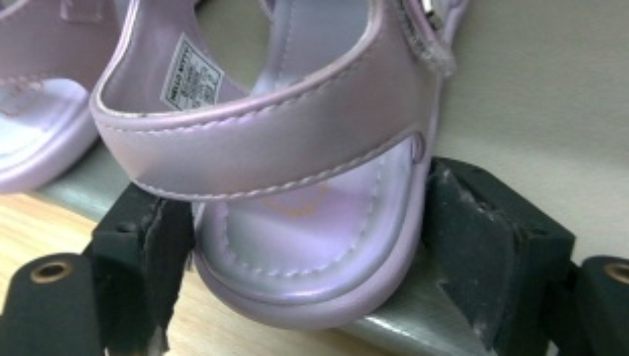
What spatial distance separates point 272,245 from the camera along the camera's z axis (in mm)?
93

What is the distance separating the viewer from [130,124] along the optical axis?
0.065 metres

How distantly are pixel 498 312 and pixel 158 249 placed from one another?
56mm

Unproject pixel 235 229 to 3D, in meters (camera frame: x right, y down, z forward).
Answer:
(-0.017, 0.011, 0.096)

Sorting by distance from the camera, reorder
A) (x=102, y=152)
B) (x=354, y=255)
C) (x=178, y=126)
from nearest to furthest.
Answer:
(x=178, y=126)
(x=354, y=255)
(x=102, y=152)

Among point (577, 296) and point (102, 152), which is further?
point (102, 152)

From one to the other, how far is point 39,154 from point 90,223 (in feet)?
0.093

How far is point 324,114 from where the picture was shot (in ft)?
0.212

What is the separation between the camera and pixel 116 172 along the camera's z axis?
139 millimetres

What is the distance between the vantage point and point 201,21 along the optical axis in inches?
6.76

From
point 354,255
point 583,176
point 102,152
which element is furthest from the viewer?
point 102,152

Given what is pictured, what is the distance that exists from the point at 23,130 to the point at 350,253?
11.4 centimetres

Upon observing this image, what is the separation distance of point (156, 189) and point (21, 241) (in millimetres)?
104

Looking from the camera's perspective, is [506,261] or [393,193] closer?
[506,261]

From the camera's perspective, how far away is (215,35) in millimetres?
166

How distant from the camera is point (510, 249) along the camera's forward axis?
2.75 inches

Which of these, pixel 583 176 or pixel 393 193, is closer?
pixel 393 193

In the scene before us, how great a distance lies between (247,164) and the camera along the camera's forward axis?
66mm

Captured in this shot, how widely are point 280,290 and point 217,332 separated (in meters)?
0.043

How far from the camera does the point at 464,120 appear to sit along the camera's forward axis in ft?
0.428

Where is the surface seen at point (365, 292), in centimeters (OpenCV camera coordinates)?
(0.9, 2.2, 8.6)

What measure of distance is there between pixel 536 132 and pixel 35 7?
0.137 meters

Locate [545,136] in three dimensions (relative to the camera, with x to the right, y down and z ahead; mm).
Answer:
(61, -11, 124)
